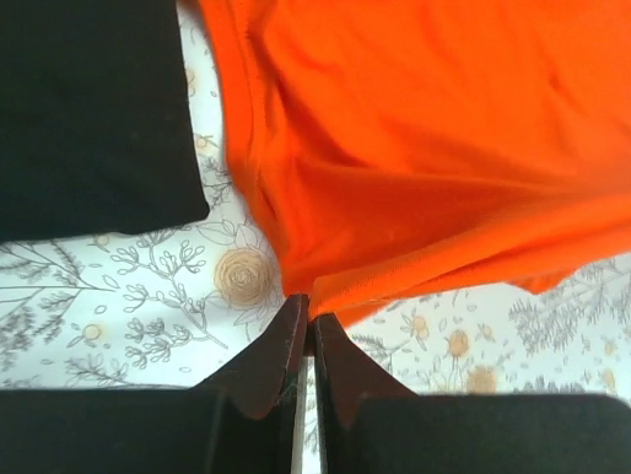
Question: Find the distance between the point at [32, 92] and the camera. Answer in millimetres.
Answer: Close to 275 mm.

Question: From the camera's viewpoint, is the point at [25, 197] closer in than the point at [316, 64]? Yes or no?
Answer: Yes.

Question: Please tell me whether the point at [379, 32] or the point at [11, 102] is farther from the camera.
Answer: The point at [379, 32] is farther.

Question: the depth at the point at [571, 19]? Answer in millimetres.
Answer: About 435 mm.

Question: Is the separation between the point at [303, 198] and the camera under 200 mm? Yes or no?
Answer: No.

